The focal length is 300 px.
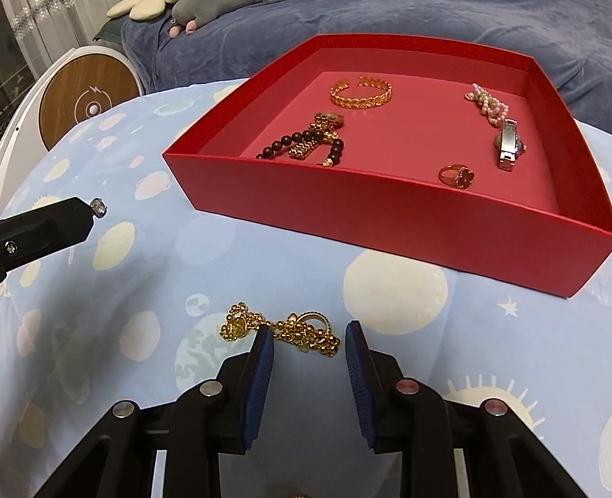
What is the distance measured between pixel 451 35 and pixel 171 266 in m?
0.74

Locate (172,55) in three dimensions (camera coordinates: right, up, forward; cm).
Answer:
(-49.0, 71.3, 85.1)

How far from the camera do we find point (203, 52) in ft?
2.63

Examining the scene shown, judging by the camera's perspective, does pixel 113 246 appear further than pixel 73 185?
No

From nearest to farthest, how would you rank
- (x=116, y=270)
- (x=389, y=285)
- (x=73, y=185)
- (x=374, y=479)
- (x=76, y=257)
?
(x=374, y=479)
(x=389, y=285)
(x=116, y=270)
(x=76, y=257)
(x=73, y=185)

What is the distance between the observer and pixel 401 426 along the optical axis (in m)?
0.07

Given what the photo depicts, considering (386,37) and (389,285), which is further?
(386,37)

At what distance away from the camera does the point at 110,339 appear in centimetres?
14.5

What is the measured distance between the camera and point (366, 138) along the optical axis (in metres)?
0.21

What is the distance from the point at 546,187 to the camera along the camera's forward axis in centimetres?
14.9

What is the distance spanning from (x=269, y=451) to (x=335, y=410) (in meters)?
0.03

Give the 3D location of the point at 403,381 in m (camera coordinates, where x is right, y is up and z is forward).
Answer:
(0.029, -0.038, 0.078)

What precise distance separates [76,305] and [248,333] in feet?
0.47

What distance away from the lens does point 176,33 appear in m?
0.86

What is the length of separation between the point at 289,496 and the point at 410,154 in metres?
0.21

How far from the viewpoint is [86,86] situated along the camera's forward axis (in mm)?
738

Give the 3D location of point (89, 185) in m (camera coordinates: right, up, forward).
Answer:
(-0.247, 0.073, 0.270)

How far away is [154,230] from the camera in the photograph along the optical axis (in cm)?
19.4

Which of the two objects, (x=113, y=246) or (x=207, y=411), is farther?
(x=113, y=246)

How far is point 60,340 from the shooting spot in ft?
0.49

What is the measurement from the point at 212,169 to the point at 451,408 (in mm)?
150

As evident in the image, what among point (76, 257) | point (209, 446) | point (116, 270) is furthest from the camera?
point (76, 257)

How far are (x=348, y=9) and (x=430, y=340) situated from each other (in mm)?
847
